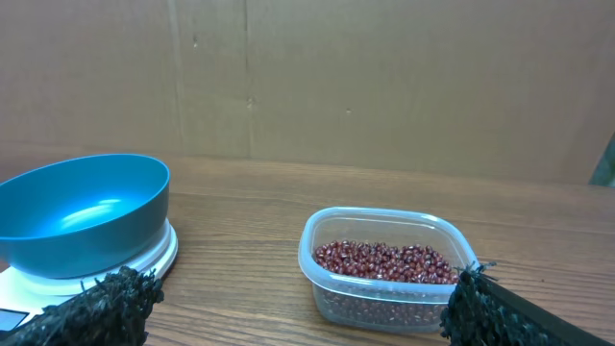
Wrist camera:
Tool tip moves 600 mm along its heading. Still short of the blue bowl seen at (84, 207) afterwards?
no

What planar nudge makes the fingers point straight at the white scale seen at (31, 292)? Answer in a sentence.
Adjust 252 mm left and 149 mm down.

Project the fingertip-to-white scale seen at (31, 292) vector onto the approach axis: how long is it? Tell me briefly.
The white scale seen at (31, 292): 139 mm.

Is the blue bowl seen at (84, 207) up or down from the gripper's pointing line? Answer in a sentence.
The gripper should go down.

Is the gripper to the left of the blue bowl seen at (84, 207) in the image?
no

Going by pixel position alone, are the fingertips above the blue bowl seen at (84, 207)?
No.

